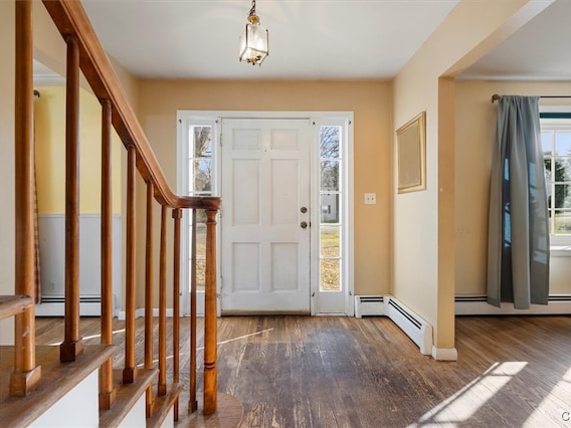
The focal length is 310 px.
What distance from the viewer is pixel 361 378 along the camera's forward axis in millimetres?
1994

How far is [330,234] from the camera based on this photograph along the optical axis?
3284 millimetres

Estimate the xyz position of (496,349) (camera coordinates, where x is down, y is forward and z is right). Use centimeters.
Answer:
(105, 245, 164)

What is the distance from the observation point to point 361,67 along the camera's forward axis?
9.51 feet

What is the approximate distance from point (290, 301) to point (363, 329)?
0.76 metres

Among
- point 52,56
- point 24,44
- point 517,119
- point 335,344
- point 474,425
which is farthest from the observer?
point 517,119

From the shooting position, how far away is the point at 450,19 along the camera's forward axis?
2.13m

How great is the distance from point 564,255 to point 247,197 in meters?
3.30

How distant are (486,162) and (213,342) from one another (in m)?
3.12

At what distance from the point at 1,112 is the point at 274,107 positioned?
217 cm

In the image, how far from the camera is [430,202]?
2388 mm

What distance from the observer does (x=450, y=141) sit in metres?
2.27

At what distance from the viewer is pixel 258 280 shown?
10.5ft

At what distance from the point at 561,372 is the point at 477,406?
2.80 feet

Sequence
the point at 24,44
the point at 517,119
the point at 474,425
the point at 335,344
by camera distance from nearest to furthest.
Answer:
1. the point at 24,44
2. the point at 474,425
3. the point at 335,344
4. the point at 517,119

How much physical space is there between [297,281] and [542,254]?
7.82 feet

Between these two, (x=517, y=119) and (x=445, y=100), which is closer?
(x=445, y=100)

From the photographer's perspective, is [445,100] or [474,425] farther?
[445,100]

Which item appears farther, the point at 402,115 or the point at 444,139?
the point at 402,115

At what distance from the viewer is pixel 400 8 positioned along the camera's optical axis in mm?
2065

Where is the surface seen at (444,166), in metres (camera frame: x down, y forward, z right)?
(-0.34, 2.26, 1.15)

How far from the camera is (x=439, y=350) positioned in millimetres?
2259

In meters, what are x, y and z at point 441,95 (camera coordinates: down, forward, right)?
(-0.86, 2.28, 1.13)
